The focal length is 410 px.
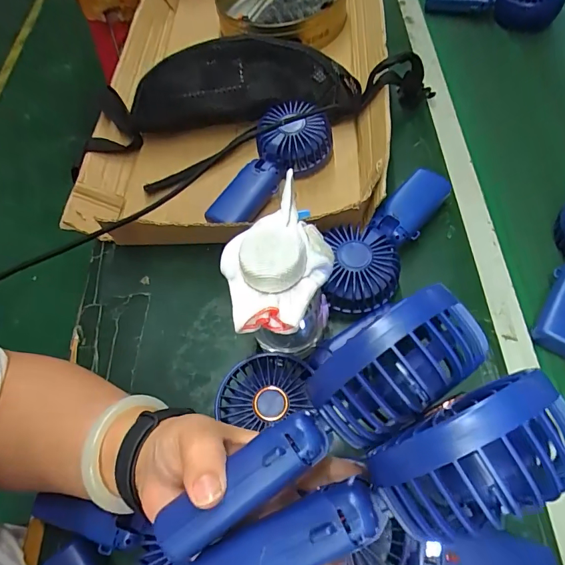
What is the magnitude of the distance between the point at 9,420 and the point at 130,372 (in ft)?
0.350

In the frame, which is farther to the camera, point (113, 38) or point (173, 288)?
point (113, 38)

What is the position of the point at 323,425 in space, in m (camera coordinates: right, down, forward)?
(0.020, 0.071, 0.205)

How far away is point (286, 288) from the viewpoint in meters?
0.274

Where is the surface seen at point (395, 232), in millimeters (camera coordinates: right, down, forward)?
(109, -49, 398)

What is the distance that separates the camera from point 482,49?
0.622 meters

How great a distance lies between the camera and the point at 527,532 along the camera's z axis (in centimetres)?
30.0

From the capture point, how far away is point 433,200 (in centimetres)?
42.3

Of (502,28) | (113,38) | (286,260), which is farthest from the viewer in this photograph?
(113,38)

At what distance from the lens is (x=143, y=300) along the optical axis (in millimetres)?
427

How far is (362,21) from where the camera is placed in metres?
0.645

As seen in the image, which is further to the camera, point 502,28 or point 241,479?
point 502,28

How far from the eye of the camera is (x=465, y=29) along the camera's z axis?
0.616 metres

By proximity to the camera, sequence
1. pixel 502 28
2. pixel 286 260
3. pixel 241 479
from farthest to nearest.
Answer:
pixel 502 28
pixel 286 260
pixel 241 479

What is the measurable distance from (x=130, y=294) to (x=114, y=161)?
7.05 inches

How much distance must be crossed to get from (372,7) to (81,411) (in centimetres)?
70.0

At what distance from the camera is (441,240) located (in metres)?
0.423

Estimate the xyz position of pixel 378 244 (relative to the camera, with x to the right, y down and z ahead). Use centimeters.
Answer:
(9.0, -3.6, 38.7)

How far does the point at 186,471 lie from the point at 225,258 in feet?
0.455

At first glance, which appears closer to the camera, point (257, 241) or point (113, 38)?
point (257, 241)

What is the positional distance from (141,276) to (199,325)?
0.090 metres

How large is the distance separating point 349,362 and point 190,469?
0.296ft

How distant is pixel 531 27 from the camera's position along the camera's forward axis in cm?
59.3
